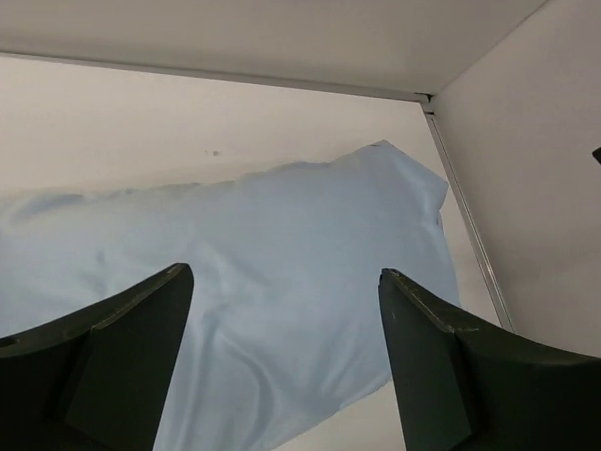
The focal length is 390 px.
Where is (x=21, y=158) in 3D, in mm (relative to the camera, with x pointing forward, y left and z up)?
(488, 350, 84)

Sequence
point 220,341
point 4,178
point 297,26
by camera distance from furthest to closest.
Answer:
point 297,26 → point 4,178 → point 220,341

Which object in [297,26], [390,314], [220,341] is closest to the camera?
[390,314]

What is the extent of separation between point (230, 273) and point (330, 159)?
15.66 inches

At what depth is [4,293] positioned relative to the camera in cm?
32.4

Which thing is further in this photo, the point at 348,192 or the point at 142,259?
the point at 348,192

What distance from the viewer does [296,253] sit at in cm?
43.2

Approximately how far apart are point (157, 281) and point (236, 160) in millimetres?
526

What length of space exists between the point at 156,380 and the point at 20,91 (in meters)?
0.564

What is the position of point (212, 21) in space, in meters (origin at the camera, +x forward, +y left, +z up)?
(0.569, 0.128, 0.295)

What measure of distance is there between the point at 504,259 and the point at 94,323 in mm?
935

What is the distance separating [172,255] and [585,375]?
1.198ft

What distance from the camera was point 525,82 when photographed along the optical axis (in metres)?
0.796

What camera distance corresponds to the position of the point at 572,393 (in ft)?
0.154

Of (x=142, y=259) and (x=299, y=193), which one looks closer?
(x=142, y=259)

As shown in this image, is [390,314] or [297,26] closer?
[390,314]

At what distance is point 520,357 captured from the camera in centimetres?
6.6

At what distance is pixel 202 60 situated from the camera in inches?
25.16

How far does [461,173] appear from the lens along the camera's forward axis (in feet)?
3.109

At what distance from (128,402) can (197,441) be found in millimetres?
286

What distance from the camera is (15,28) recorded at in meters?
0.497

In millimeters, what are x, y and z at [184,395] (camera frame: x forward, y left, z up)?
(328, 98, -144)

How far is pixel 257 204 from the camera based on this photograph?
44.9 cm
